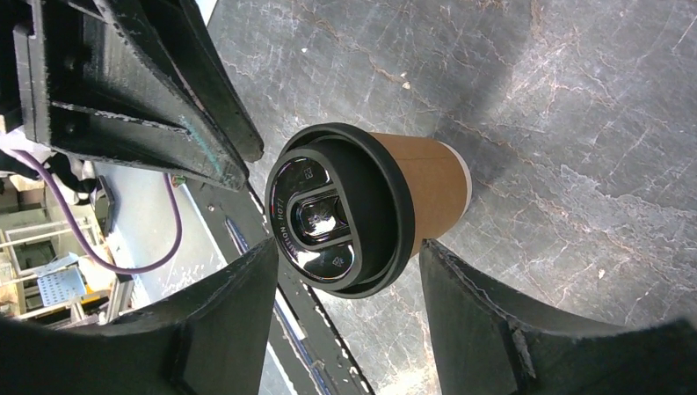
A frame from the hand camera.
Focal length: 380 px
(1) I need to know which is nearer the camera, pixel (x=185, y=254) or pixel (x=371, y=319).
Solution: Pixel (x=371, y=319)
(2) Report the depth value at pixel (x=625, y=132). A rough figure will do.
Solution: ~7 inches
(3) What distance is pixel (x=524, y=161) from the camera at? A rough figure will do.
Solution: ~8 inches
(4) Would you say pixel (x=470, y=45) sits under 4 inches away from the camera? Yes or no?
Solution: No
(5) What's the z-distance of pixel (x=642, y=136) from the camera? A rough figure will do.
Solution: ~7 inches
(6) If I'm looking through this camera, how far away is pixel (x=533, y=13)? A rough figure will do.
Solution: ~8 inches
